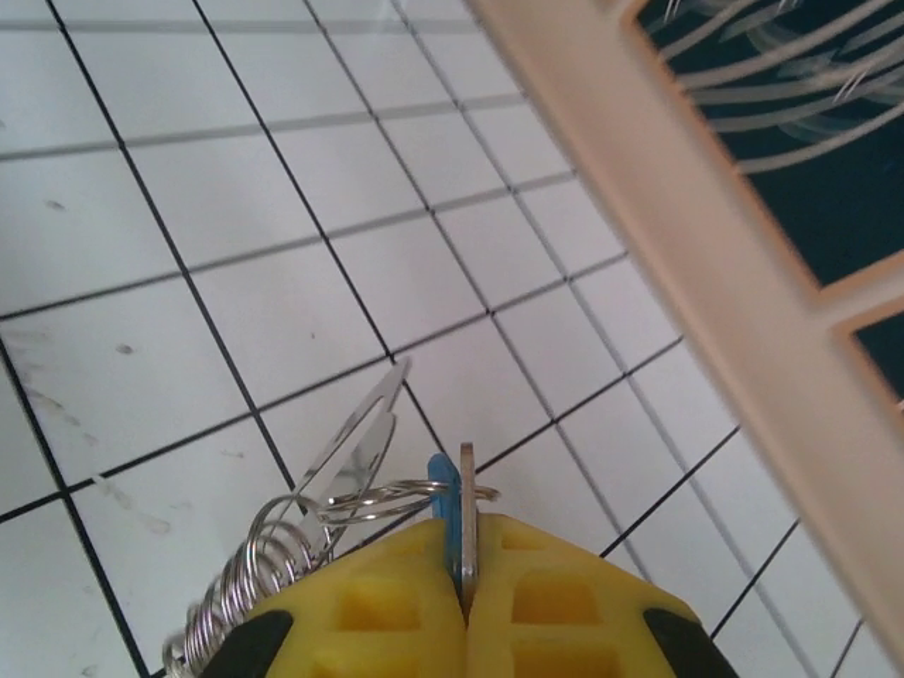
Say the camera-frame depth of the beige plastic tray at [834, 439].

That's 0.513 meters.

